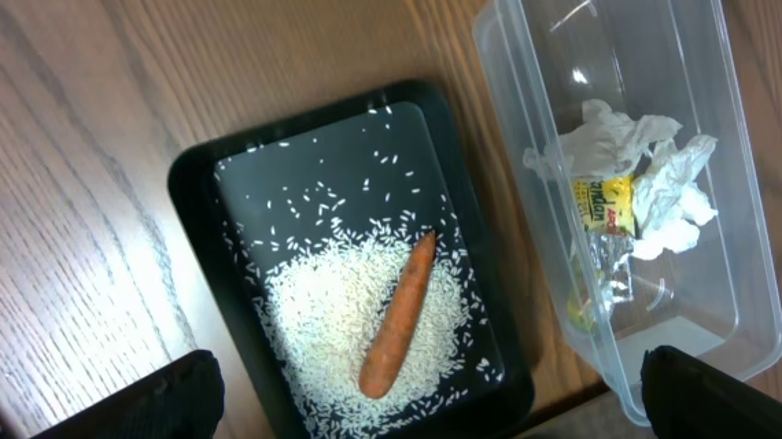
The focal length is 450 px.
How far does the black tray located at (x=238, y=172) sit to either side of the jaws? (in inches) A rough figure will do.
5 in left.
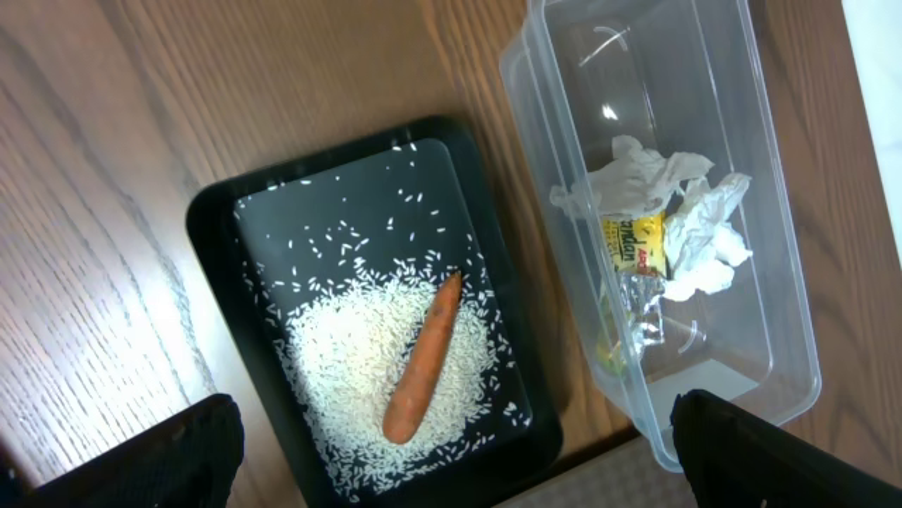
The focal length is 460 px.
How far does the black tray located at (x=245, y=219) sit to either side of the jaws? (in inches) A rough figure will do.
6 in left.
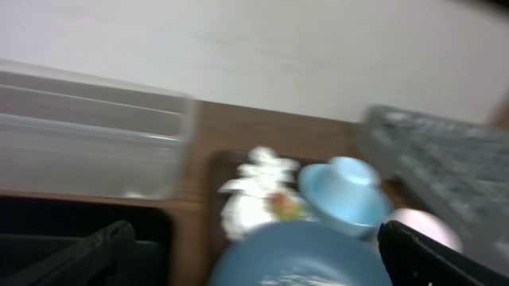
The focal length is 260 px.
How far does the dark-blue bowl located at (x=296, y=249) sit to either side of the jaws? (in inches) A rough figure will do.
2 in right.
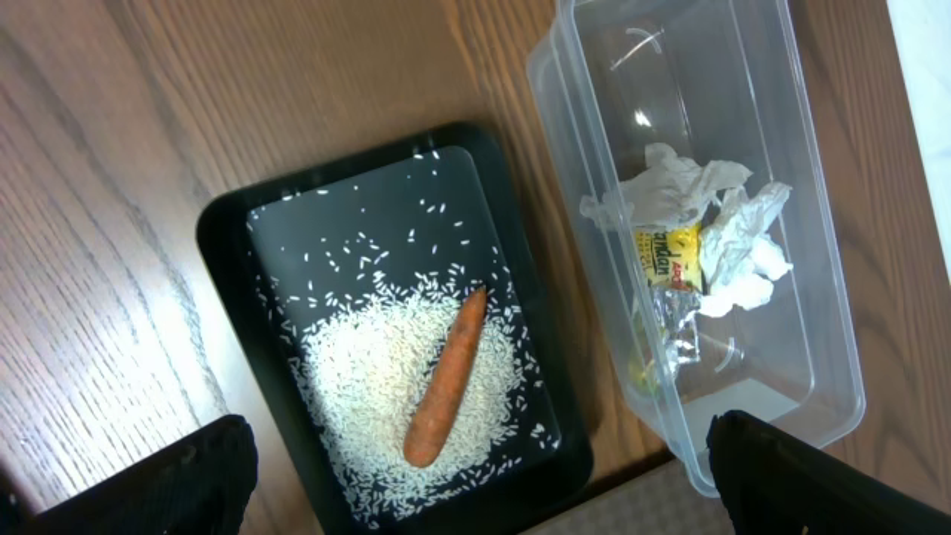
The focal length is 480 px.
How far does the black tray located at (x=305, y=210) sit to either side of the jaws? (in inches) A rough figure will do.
5 in left.
